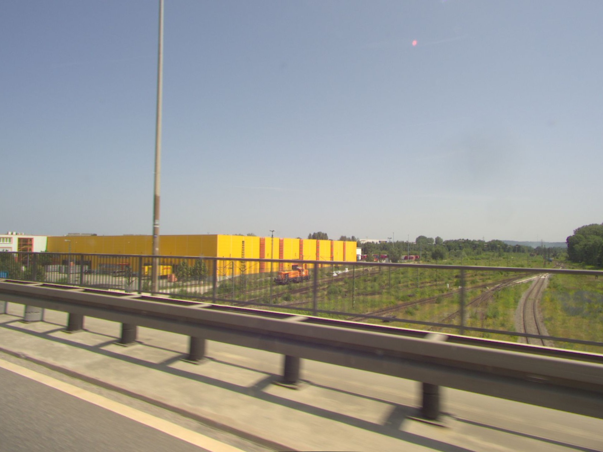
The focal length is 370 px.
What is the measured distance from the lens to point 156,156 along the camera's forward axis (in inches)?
374

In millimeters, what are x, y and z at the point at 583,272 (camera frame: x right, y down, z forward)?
(3464, 543, 4393)

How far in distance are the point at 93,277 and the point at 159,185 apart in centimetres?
310

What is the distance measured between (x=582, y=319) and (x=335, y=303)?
121 feet

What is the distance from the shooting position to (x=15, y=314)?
22.7 ft

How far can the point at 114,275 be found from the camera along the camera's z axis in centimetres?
972

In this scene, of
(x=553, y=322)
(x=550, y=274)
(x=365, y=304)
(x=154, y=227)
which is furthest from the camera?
(x=365, y=304)

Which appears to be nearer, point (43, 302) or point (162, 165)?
point (43, 302)

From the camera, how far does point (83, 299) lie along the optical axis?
4.96 metres

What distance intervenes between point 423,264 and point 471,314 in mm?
55607

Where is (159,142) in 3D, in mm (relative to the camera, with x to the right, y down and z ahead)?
(-3581, -2030, 9551)

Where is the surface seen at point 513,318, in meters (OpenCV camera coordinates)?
(32.49, 13.57, 55.19)

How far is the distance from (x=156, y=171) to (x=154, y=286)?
275 centimetres

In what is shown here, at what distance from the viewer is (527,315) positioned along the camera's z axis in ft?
190

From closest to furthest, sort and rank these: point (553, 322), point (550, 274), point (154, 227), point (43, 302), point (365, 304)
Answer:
point (550, 274) → point (43, 302) → point (154, 227) → point (553, 322) → point (365, 304)

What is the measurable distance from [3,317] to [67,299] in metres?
2.28

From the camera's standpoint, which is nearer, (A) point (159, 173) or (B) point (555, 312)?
(A) point (159, 173)

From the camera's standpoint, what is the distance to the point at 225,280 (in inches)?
303

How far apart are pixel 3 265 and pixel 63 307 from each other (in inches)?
389

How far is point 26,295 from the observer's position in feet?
19.6

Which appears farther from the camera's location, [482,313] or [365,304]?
[365,304]

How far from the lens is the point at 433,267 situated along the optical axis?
5378 millimetres

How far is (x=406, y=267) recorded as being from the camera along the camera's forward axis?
5.63 meters
